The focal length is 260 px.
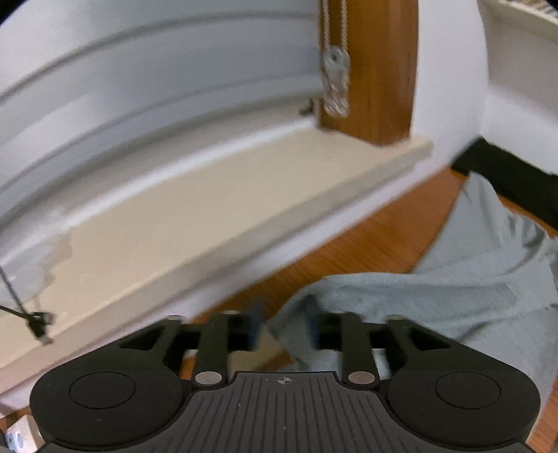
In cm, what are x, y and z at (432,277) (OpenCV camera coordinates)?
(18.5, 4.8, 28.9)

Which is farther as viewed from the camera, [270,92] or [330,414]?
[270,92]

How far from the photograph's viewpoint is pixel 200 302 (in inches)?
11.43

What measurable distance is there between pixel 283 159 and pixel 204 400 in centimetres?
31.8

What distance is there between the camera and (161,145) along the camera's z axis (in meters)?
0.250

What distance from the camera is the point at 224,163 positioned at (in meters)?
0.337

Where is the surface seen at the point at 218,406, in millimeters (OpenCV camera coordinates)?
(-15, 37, 48)

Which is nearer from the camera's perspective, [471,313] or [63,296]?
[63,296]

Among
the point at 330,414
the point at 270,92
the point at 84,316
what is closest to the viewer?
the point at 330,414

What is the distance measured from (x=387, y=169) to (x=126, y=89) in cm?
31.7

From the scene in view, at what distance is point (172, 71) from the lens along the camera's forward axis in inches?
7.85

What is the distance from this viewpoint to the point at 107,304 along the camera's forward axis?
0.183m

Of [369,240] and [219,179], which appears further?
[369,240]

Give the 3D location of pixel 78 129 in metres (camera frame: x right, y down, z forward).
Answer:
(-0.192, -0.103, 0.171)

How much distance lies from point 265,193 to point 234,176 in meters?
0.058

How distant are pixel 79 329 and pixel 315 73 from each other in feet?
1.249

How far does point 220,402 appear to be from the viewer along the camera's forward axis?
5.0cm

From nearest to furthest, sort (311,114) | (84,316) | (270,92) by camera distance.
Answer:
(84,316) → (270,92) → (311,114)

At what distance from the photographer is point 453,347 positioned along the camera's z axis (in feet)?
0.212

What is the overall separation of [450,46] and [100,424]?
1.943 feet

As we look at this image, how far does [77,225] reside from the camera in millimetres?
235

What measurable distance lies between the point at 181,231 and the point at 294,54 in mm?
241

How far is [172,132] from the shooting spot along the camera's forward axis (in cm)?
23.5
